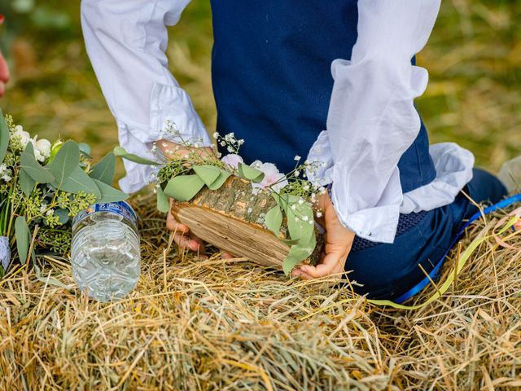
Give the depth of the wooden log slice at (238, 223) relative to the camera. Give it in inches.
37.8 in
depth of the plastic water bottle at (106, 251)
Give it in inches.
37.6 in
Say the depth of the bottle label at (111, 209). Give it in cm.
98.5 cm
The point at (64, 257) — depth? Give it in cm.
101.1 cm
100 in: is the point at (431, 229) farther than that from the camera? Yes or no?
No
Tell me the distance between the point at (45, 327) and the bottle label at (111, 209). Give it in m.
0.143 m
